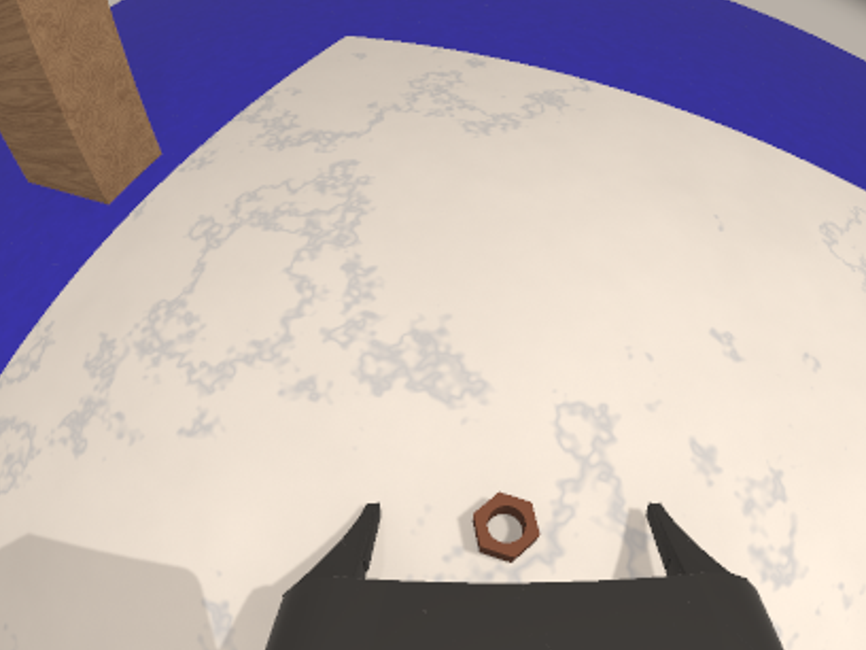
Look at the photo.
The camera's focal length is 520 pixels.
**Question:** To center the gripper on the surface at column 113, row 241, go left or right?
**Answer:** Left

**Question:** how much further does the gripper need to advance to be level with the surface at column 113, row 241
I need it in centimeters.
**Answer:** 11.1 cm

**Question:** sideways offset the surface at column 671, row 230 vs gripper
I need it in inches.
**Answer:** 3.4 in to the right

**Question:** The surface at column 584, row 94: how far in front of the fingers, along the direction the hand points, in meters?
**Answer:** 0.244 m

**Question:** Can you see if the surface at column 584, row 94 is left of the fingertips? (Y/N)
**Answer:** N

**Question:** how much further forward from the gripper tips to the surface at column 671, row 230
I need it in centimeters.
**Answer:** 12.9 cm

